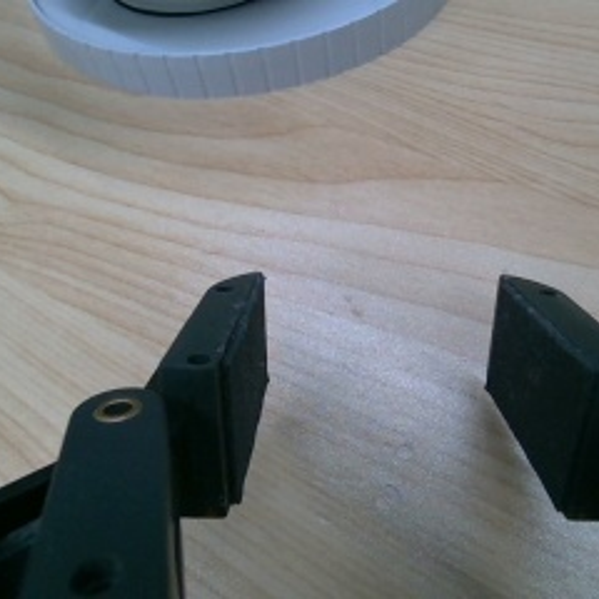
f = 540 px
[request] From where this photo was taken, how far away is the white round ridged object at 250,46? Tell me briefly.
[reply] The distance from the camera to the white round ridged object at 250,46 is 0.164 m.
